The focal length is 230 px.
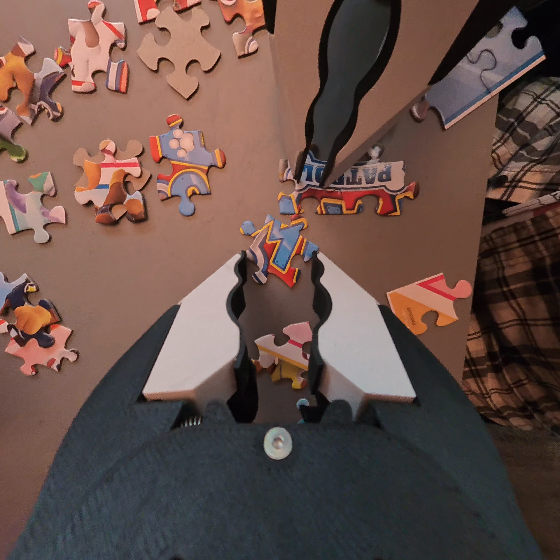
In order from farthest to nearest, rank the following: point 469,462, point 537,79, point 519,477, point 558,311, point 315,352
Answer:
point 519,477, point 537,79, point 558,311, point 315,352, point 469,462

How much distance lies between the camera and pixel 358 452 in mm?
48

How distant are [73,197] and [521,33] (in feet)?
0.958

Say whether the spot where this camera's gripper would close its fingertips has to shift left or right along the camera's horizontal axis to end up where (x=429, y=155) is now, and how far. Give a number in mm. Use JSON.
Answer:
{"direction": "right", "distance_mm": 92}

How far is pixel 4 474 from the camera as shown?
0.175 m

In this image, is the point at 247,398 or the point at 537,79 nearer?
the point at 247,398

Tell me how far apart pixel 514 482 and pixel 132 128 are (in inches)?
63.95

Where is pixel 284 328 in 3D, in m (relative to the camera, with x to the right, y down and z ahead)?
(0.003, 0.033, 0.158)

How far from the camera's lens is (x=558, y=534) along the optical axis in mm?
997

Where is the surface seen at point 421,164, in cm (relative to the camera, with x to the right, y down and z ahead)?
(8.7, -7.1, 14.5)

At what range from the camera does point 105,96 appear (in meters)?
0.145

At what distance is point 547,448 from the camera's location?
0.942m

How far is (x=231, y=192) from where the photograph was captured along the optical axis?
5.91 inches

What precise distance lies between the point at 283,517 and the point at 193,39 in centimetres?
21.4

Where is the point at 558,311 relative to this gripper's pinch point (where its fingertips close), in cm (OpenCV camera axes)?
(22.9, 4.1, 4.2)

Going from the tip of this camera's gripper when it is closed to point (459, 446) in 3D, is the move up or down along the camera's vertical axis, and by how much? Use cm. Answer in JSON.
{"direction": "down", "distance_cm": 5.2}

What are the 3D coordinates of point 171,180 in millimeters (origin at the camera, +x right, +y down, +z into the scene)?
(-69, -63, 149)

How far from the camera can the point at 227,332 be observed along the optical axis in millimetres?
80

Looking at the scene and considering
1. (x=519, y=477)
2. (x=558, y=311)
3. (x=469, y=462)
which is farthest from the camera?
(x=519, y=477)

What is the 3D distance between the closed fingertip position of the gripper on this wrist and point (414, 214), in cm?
8.9

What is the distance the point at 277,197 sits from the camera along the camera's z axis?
150 millimetres

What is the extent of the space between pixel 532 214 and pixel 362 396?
10.21 inches

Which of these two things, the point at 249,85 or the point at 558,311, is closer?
the point at 249,85

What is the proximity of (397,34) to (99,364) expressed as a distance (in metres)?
0.235

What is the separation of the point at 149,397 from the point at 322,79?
5.17 inches

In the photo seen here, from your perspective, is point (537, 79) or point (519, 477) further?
point (519, 477)

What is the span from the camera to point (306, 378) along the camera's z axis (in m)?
0.162
